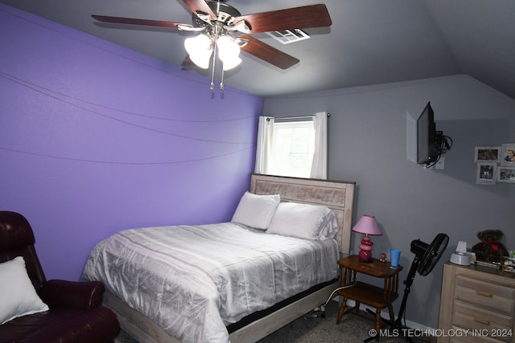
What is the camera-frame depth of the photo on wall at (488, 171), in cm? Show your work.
Edge pixels: (486, 162), (486, 184)
Actual span across the view ≈ 20.4 cm
Span in the image = 184 − 162 = 22 px
Focal length ≈ 300 px
Distance from the camera = focal length × actual span / span in the image = 300 × 20.4 / 22 = 278.2 cm
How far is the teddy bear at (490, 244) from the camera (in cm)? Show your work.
Edge pixels: (471, 250), (507, 250)
Actual span across the view ≈ 31.1 cm
Span in the image = 507 − 471 = 36 px
Distance from the camera = focal length × actual span / span in the image = 300 × 31.1 / 36 = 259.2 cm
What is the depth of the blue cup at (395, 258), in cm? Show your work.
Edge pixels: (395, 249), (395, 268)
Actual span across the view ≈ 19.5 cm
Span in the image = 268 − 249 = 19 px
Distance from the camera = focal length × actual span / span in the image = 300 × 19.5 / 19 = 307.9 cm
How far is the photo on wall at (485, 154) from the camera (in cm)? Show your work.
Edge pixels: (474, 154), (499, 154)
Actual span across the view ≈ 23.6 cm
Span in the image = 499 − 474 = 25 px
Distance from the camera = focal length × actual span / span in the image = 300 × 23.6 / 25 = 283.2 cm
